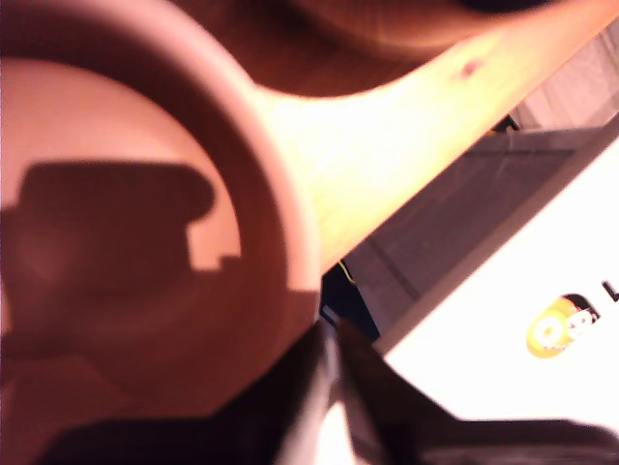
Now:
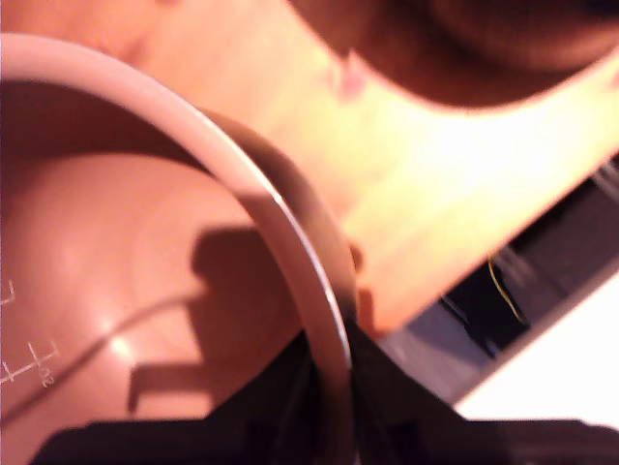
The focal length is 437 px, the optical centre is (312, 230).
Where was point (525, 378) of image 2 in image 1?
hidden
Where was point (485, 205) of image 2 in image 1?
[328, 208]
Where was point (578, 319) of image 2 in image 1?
[423, 336]
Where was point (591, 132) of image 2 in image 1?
[443, 125]
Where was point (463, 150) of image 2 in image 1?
[304, 139]
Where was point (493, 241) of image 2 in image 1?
[337, 250]
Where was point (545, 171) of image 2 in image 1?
[394, 169]
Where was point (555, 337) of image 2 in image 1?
[400, 358]
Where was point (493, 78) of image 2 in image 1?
[341, 48]
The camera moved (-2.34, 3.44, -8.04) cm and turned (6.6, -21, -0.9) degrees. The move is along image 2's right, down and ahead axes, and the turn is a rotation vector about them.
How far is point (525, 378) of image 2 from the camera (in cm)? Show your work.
Same point in image 1: hidden, so can't triangulate
Depth ≈ 30.6 cm
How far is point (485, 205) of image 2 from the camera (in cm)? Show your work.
Same point in image 1: (328, 208)
Lens distortion: small
Corrected for the turn = (328, 208) rotated by (-6.6, 21, 0.9) degrees = (499, 261)
Shift in y = 261 - 205 = 56 px
Pixels from centre = 261 - 230 = 31 px
Depth = (focal length · move down - pixels from centre · move ahead) / shift = (437 · 3.44 - 31 · (-8.04)) / 56 = (1503.28 - (-249.24)) / 56 = 1752.52 / 56 = 31.3 cm
